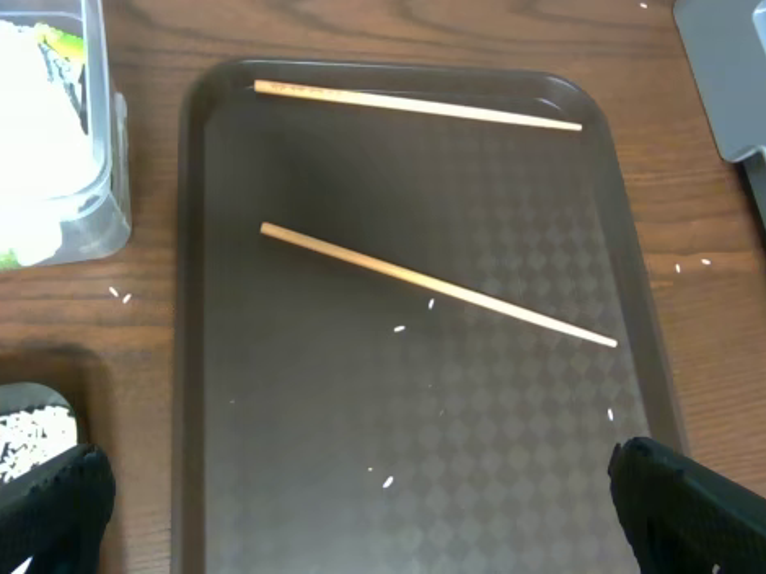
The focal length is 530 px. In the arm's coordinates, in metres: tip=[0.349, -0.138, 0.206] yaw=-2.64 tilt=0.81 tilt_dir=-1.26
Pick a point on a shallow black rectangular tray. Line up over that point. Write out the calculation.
Shallow black rectangular tray: at (395, 450)
Going straight down, the gripper lands at: (284, 466)
Offset right in the image ≈ 0.063 m
Offset up in the image ≈ 0.009 m
Image right, in the arm's axes = (cos(yaw), sin(yaw)) = (cos(-2.64), sin(-2.64)) = (-0.877, -0.481)
Image up, in the arm's axes = (-sin(yaw), cos(yaw)) = (0.481, -0.877)
Move = offset right · image right + offset up · image up = 0.063 · (-0.877, -0.481) + 0.009 · (0.481, -0.877) = (-0.051, -0.038) m
New position = tip + move = (0.349, -0.138) + (-0.051, -0.038) = (0.298, -0.176) m
Distance to move = √((-0.051)² + (-0.038)²) = 0.064 m
Already lined up (within 0.02 m)? 0.064 ≥ 0.02, so no
